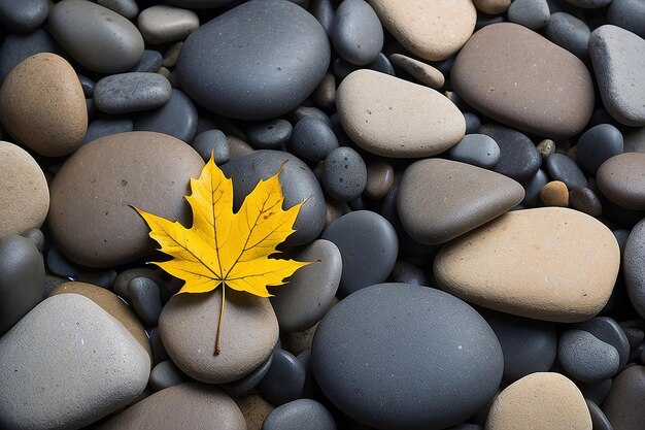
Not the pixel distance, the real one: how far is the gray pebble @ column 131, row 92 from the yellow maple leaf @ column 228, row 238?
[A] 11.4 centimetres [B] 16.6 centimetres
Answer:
A
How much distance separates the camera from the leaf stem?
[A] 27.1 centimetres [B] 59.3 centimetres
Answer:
B
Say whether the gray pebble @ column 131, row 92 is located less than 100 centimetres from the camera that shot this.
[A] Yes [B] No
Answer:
A
